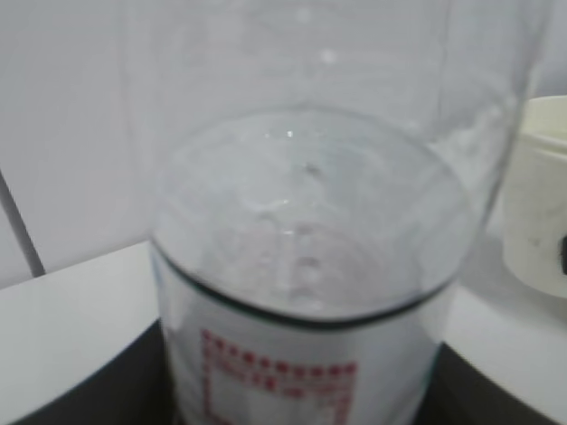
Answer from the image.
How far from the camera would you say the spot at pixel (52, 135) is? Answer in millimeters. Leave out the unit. 301
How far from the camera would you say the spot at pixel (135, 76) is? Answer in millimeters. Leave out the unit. 298
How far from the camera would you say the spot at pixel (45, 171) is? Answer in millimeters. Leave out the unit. 308
